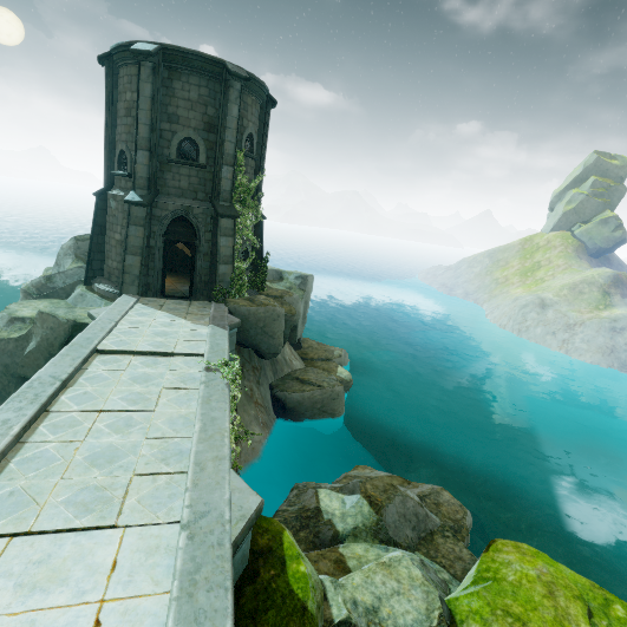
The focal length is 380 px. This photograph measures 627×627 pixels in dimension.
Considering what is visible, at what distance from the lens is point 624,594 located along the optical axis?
1742 cm

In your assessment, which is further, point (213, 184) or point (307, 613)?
point (213, 184)

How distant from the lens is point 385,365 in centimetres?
3977

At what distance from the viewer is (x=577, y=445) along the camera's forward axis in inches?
1088

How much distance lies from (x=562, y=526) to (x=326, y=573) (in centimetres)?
2355

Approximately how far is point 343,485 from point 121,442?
6.71 m

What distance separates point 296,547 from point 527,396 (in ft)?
102

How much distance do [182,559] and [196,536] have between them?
1.13 feet

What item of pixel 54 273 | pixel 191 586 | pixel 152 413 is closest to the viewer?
pixel 191 586

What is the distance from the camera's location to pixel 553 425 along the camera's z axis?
28662 millimetres

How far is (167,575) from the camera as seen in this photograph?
4.91 metres

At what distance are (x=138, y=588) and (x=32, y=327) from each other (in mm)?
12960

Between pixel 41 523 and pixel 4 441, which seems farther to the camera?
pixel 4 441

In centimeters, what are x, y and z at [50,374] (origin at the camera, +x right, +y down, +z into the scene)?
(-585, 134, 882)

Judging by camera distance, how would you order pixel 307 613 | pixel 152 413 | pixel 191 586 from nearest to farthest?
pixel 191 586
pixel 307 613
pixel 152 413

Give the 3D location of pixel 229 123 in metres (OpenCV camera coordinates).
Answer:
(-3.45, -7.93, 15.53)

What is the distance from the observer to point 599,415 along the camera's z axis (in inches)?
1161

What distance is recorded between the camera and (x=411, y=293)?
65542mm

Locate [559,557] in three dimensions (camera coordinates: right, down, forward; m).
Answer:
(12.86, 12.71, 19.76)

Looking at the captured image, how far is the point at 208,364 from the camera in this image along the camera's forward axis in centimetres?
1032

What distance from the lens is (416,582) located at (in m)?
7.45

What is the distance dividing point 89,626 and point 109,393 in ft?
16.9

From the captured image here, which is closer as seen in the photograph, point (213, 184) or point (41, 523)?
point (41, 523)
